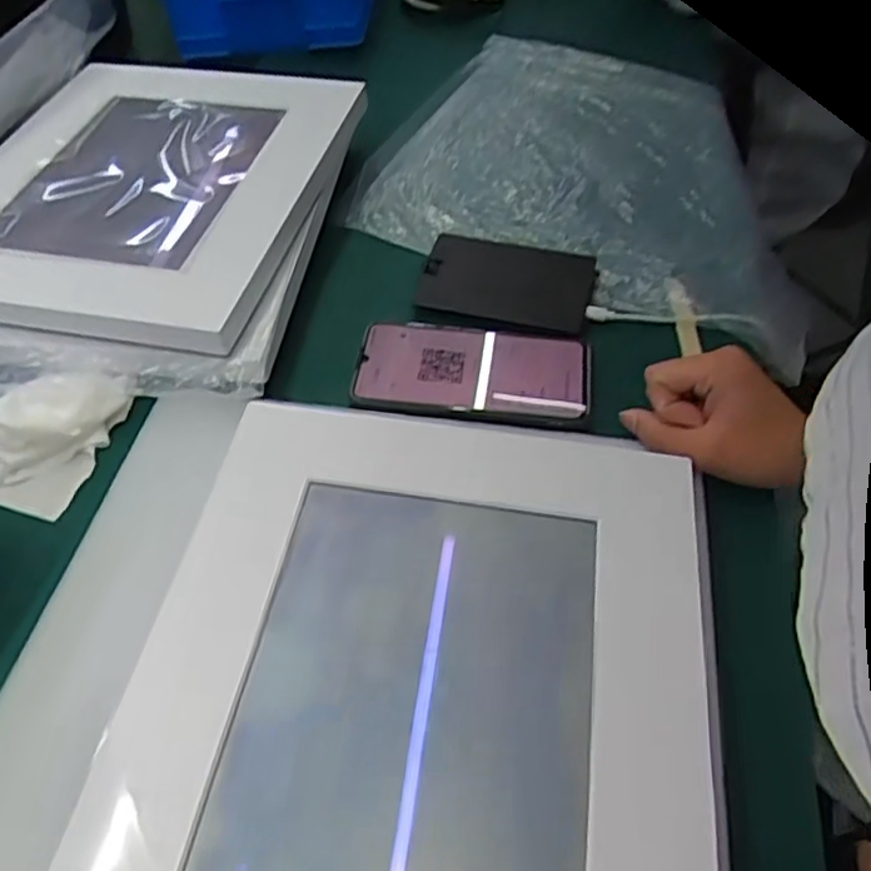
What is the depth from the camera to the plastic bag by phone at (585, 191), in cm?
66.7
